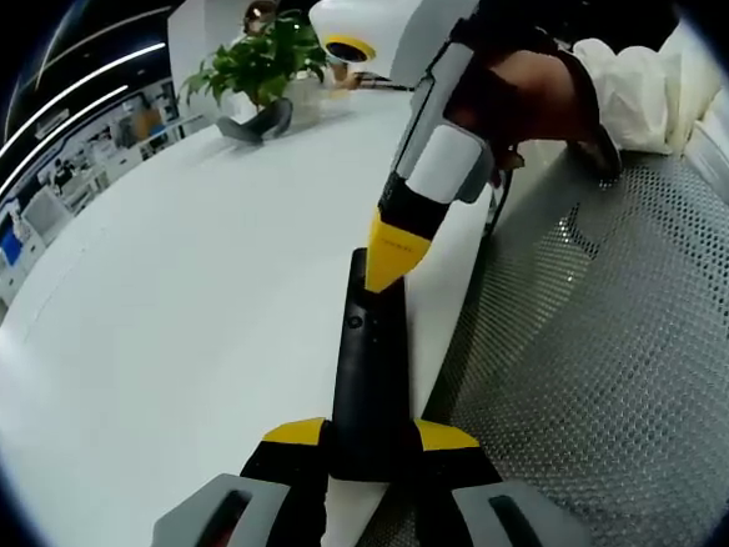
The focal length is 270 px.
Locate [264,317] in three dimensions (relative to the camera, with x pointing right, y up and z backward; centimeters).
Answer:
(-7.0, -3.0, -17.3)

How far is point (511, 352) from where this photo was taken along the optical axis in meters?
0.13

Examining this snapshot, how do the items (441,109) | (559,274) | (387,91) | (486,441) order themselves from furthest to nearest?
(387,91)
(559,274)
(486,441)
(441,109)

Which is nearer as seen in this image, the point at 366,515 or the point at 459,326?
the point at 366,515

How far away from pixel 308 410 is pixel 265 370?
0.04 metres

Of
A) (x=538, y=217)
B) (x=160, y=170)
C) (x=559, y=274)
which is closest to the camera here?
(x=559, y=274)

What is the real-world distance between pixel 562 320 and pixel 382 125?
1.778 feet

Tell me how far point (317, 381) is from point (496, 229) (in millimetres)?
190

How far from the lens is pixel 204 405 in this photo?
12.6cm

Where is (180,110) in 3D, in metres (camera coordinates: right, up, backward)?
(-2.231, 2.002, -2.146)

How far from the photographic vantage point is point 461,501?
0.151 feet

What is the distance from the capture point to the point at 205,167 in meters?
0.42

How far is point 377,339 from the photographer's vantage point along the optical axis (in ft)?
0.42

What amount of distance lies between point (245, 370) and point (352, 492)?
96 millimetres

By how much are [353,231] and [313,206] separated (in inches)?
2.57

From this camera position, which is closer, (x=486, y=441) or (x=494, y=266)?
(x=486, y=441)

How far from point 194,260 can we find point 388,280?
0.20 m

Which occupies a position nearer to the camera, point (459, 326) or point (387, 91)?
point (459, 326)

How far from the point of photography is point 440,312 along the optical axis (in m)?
0.17

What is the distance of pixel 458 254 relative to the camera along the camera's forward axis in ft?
0.68

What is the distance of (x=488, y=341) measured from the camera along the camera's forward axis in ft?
0.49

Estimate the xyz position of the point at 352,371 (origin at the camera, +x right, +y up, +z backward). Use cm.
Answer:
(-0.6, -4.6, -11.8)

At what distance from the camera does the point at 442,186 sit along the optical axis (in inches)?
3.68
